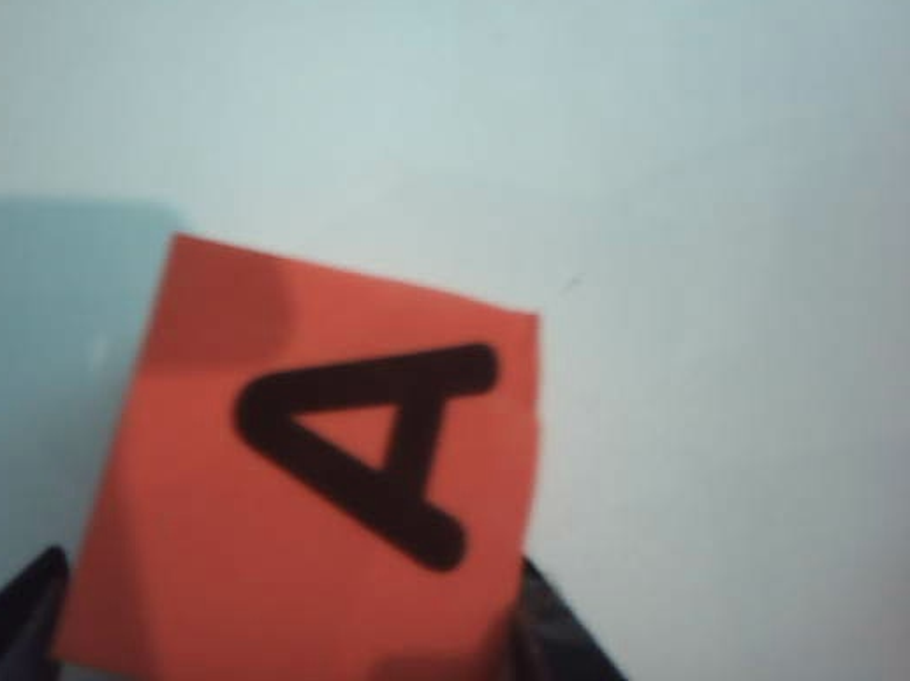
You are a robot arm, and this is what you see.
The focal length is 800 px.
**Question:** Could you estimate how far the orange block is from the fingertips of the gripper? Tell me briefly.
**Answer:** About 11 millimeters straight-line.

